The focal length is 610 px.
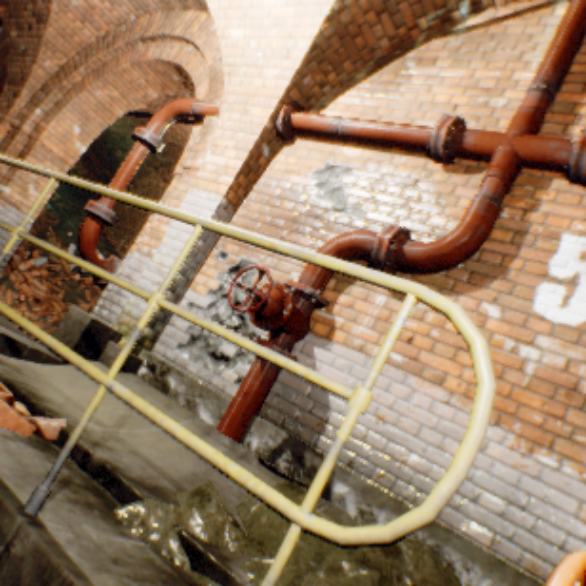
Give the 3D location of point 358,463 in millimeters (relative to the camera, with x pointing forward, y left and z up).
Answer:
(4141, -406, -1106)

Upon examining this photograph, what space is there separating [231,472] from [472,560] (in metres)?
2.16

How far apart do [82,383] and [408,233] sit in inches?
110

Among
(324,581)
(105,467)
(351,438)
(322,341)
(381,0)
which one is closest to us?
(324,581)

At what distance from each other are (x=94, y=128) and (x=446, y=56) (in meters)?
5.59

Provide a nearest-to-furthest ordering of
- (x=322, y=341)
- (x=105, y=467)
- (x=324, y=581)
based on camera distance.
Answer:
(x=324, y=581)
(x=105, y=467)
(x=322, y=341)

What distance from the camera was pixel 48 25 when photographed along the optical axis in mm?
8168

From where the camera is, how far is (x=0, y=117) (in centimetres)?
866

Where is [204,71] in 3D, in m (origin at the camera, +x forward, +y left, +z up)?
(7.03, 1.08, 2.65)

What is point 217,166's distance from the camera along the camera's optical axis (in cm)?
576

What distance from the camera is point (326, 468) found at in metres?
1.80

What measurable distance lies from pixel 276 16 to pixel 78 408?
388 cm

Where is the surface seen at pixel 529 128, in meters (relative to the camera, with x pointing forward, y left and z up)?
(4.42, -1.65, 1.18)

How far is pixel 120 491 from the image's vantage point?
3090 mm

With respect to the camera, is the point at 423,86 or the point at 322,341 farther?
the point at 423,86

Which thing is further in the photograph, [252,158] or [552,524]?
[252,158]

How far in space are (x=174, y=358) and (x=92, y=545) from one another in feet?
9.84

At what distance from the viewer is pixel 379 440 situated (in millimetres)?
4142

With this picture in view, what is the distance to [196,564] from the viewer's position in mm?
2731

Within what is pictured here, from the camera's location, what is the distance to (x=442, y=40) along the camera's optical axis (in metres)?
5.41

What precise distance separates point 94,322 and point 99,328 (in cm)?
9

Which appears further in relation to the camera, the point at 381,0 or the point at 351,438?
the point at 381,0

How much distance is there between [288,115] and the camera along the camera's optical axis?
18.4 feet
